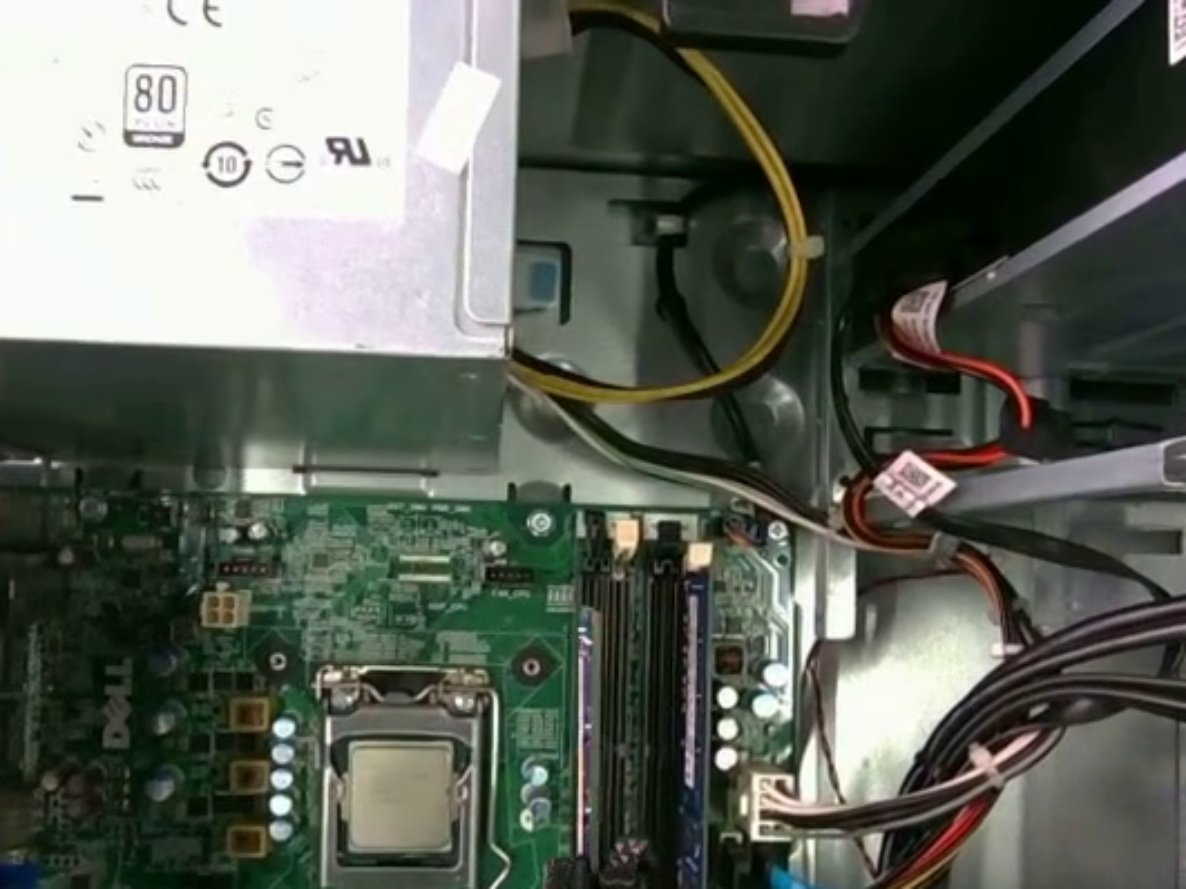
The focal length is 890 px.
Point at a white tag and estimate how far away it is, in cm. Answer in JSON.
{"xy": [912, 483], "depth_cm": 20.1}
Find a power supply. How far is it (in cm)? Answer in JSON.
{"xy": [121, 224], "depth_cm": 12.3}
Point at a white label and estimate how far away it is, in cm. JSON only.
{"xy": [233, 112], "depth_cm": 12.5}
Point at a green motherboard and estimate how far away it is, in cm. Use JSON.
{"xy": [501, 604], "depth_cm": 26.7}
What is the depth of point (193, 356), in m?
0.130
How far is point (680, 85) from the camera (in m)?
0.226
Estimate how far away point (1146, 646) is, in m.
0.202
